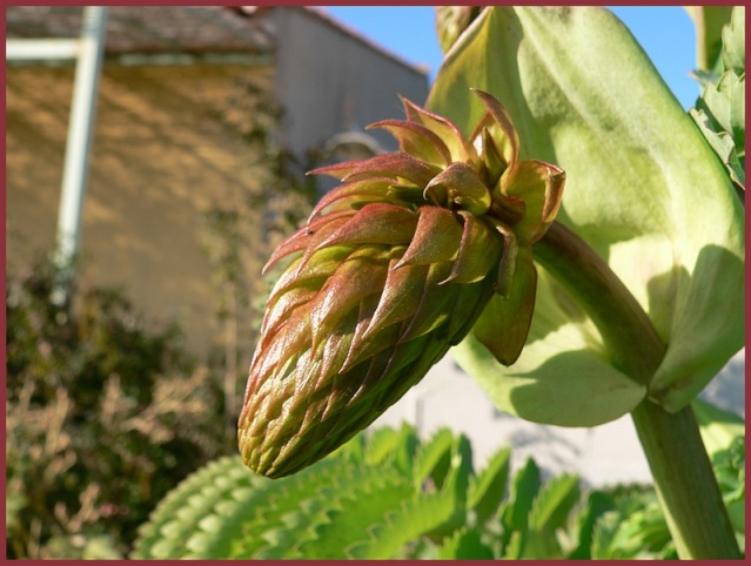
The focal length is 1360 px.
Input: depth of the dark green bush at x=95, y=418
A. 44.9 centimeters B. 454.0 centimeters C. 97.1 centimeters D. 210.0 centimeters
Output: B.
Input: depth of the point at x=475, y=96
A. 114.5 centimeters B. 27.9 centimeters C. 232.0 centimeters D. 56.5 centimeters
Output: C.
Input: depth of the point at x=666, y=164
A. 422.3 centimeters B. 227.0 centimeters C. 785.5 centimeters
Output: B.
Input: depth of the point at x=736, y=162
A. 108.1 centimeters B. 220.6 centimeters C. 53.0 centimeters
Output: B.
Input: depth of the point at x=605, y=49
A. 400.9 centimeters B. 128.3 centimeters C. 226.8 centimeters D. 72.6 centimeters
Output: C.
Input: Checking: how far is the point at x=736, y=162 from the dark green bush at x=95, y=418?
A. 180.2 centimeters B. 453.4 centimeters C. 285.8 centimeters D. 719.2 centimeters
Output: C.
